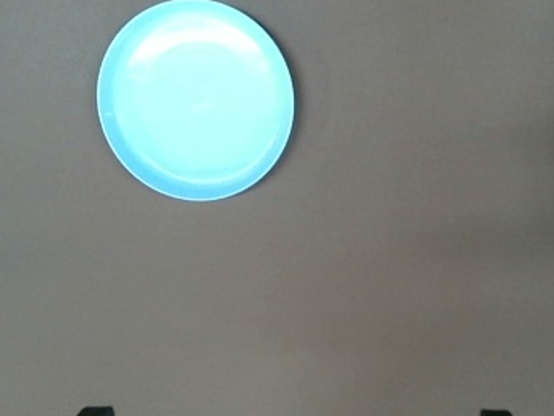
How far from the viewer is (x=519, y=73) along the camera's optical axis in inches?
21.61

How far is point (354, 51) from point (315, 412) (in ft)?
1.229

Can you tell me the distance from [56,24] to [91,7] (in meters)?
0.038

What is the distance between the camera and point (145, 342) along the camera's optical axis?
662mm

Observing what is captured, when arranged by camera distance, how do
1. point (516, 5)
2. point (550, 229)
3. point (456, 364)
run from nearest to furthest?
1. point (516, 5)
2. point (550, 229)
3. point (456, 364)

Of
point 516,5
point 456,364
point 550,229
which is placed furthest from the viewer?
point 456,364

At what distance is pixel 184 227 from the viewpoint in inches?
24.69

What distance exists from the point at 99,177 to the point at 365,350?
0.321 m

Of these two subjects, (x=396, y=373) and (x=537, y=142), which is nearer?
(x=537, y=142)

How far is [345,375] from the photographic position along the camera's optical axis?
641mm

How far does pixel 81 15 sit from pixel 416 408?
20.25 inches

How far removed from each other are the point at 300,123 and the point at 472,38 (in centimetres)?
17.6

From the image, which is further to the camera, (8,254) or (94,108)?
(8,254)

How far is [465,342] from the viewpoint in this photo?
0.614 m

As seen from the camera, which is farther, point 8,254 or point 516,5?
point 8,254

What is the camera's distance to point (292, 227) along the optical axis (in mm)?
612

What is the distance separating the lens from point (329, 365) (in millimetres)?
641

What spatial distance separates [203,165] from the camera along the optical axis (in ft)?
1.985

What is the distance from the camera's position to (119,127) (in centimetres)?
60.5

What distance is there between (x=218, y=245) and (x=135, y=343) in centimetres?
14.4

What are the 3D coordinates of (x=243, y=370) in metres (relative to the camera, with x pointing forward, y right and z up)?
(0.655, -0.034, -0.172)

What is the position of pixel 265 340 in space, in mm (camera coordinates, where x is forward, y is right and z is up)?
(643, -10, -138)

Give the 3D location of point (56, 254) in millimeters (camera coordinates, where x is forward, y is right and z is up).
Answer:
(653, -224, -48)
